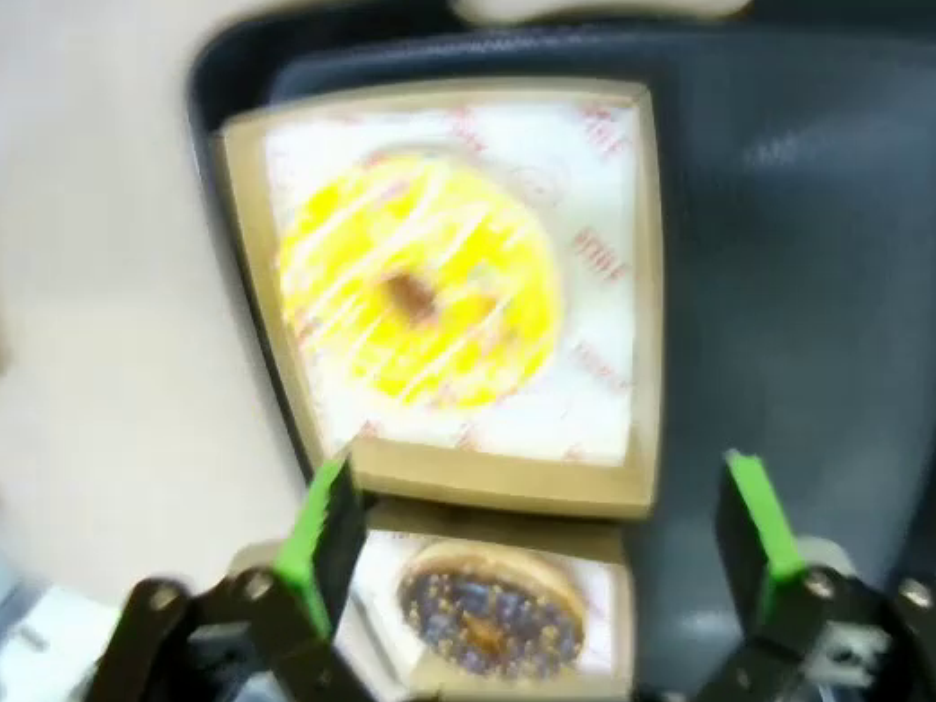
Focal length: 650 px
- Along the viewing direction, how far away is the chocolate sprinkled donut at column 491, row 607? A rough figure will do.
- 275 mm
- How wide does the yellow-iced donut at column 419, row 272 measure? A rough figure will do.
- 92 mm
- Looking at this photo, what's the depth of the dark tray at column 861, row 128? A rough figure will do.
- 181 mm
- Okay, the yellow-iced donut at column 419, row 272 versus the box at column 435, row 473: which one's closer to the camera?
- The yellow-iced donut
